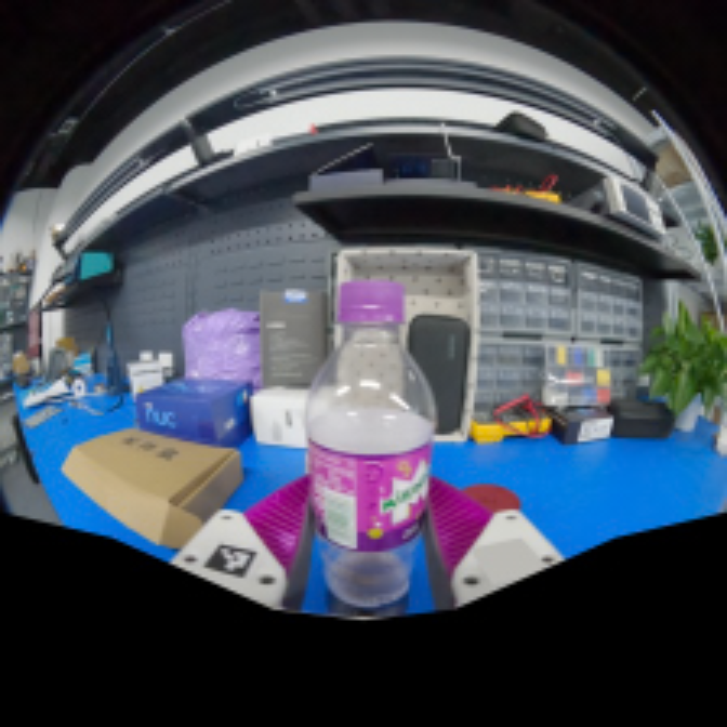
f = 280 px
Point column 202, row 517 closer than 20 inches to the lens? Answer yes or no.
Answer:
Yes
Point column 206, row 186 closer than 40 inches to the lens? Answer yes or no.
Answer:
Yes
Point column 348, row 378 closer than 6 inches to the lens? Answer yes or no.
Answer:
Yes
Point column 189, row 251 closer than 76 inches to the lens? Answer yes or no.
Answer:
Yes
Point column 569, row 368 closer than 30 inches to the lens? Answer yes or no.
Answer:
Yes
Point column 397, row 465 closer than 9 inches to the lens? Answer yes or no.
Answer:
Yes
